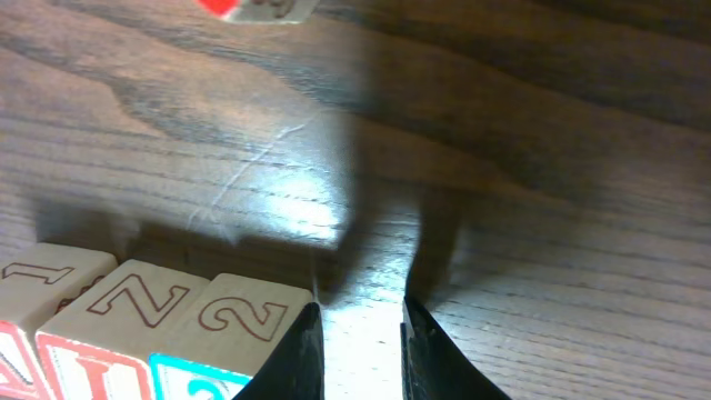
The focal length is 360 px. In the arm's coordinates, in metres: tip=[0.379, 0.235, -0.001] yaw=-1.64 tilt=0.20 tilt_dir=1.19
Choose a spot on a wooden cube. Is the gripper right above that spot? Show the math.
Wooden cube: pixel (226, 337)
Going straight down, the gripper lands at: (356, 312)
Error right in the image ≈ -0.027 m
Error up in the image ≈ 0.005 m (measured in the arm's xy plane; from this camera angle, the point appears below the landing spot)
Image right, in the arm's axes = (cos(yaw), sin(yaw)) = (cos(-1.64), sin(-1.64)) = (-0.069, -0.998)
Image up, in the arm's axes = (-sin(yaw), cos(yaw)) = (0.998, -0.069)
Move = error right × image right + error up × image up = -0.027 × (-0.069, -0.998) + 0.005 × (0.998, -0.069) = (0.007, 0.027) m
New position = tip + move = (0.379, 0.235) + (0.007, 0.027) = (0.386, 0.262) m
Distance to move = √(0.007² + 0.027²) = 0.028 m
Lined up (within 0.02 m)? 0.028 ≥ 0.02, so no
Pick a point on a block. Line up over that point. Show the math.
Block: pixel (52, 272)
Going straight down, the gripper lands at: (356, 312)
Error right in the image ≈ -0.084 m
Error up in the image ≈ 0.011 m
Image right, in the arm's axes = (cos(yaw), sin(yaw)) = (cos(-1.64), sin(-1.64)) = (-0.069, -0.998)
Image up, in the arm's axes = (-sin(yaw), cos(yaw)) = (0.998, -0.069)
Move = error right × image right + error up × image up = -0.084 × (-0.069, -0.998) + 0.011 × (0.998, -0.069) = (0.017, 0.083) m
New position = tip + move = (0.379, 0.235) + (0.017, 0.083) = (0.396, 0.318) m
Distance to move = √(0.017² + 0.083²) = 0.085 m
Lined up before the move (within 0.02 m)? 0.085 ≥ 0.02, so no
